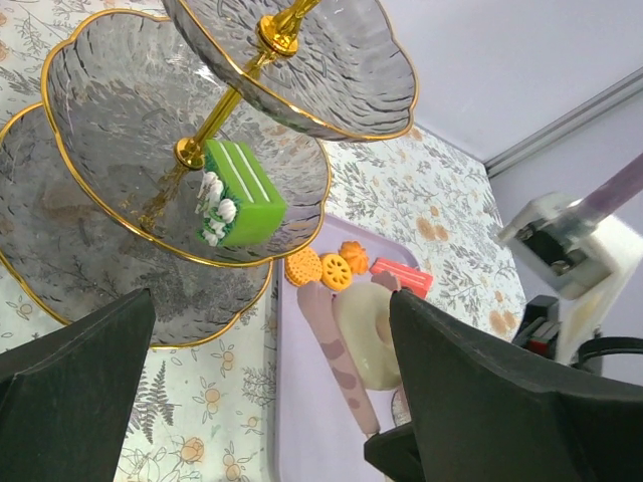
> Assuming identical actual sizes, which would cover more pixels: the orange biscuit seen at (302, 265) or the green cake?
the green cake
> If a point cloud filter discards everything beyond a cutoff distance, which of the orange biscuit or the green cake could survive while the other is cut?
the green cake
